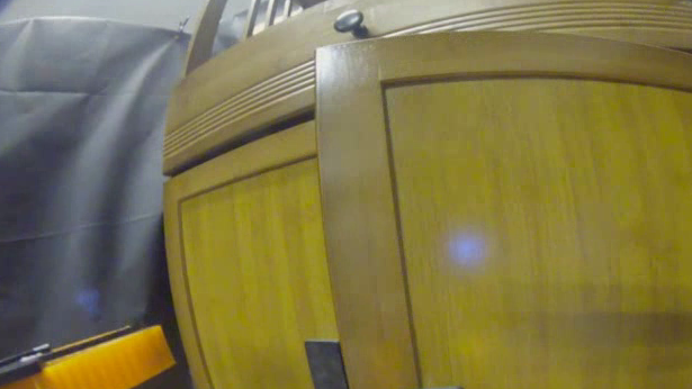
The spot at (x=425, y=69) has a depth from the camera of 174 mm.
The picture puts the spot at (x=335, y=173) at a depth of 175 mm.
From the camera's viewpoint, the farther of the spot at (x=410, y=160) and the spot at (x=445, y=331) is the spot at (x=410, y=160).
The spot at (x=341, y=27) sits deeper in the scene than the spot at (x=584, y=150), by 144 mm.
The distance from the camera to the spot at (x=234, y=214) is 335 mm.
